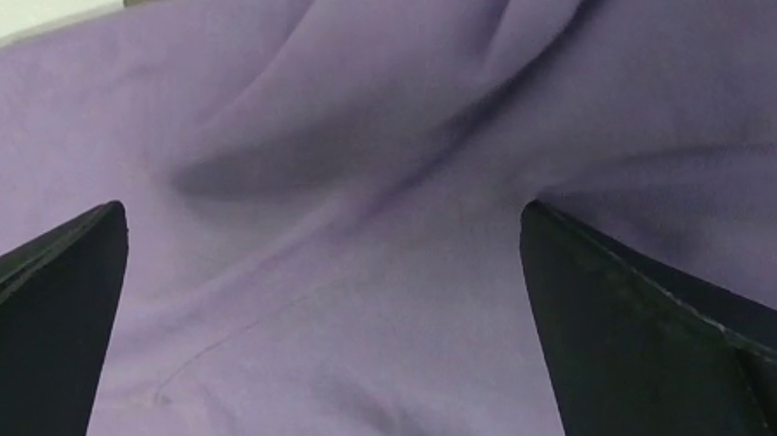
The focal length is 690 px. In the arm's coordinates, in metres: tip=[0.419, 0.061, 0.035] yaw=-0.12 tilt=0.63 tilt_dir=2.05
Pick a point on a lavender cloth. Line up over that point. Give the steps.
Lavender cloth: pixel (621, 33)
Going straight down, the gripper lands at: (354, 184)
Error right in the image ≈ 0.055 m
Error up in the image ≈ 0.043 m
Image right, in the arm's axes = (cos(yaw), sin(yaw)) = (cos(-0.12), sin(-0.12)) = (0.993, -0.120)
Image up, in the arm's axes = (-sin(yaw), cos(yaw)) = (0.120, 0.993)
Move = error right × image right + error up × image up = 0.055 × (0.993, -0.120) + 0.043 × (0.120, 0.993) = (0.060, 0.036) m
New position = tip + move = (0.419, 0.061) + (0.060, 0.036) = (0.479, 0.097) m
Distance to move = √(0.060² + 0.036²) = 0.070 m
Lined up before moving (within 0.02 m)? 0.070 ≥ 0.02, so no
